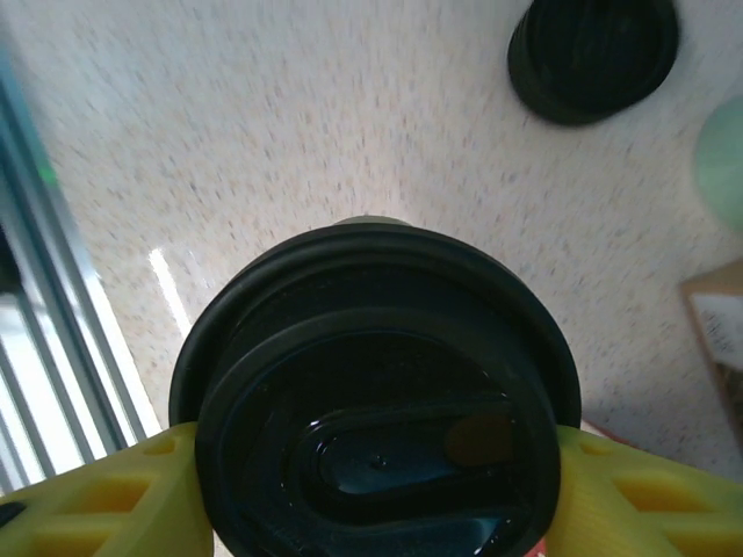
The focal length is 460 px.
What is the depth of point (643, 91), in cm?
26.3
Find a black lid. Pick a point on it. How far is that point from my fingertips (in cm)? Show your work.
Where the fingertips would meet: pixel (379, 451), depth ≈ 9.3 cm
Black lid: pixel (586, 58), depth ≈ 27.8 cm
Ahead = object depth - fingertip depth = 27.8 - 9.3 = 18.5 cm
Right of the fingertips ≈ 13.1 cm
Down from the fingertips ≈ -17.4 cm
Straight-line distance = √(ahead² + right² + down²) = √(18.5² + 13.1² + (-17.4)²) = 28.6 cm
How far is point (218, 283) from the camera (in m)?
0.32
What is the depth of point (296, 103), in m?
0.32
